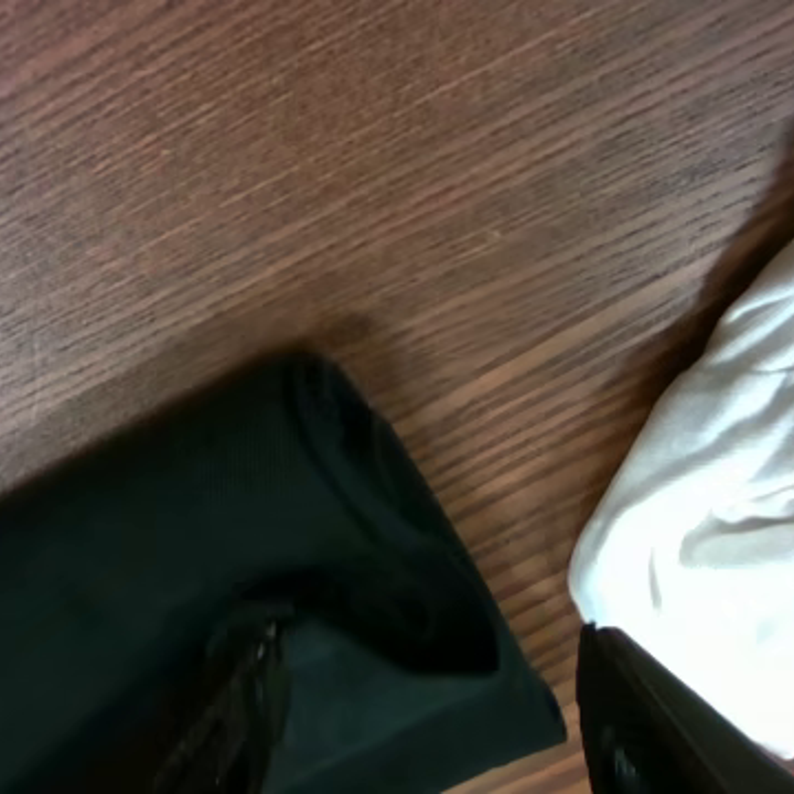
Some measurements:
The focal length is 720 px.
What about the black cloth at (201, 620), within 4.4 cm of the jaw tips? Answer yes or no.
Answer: No
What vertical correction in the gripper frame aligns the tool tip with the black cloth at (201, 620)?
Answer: Down: 4.6 cm
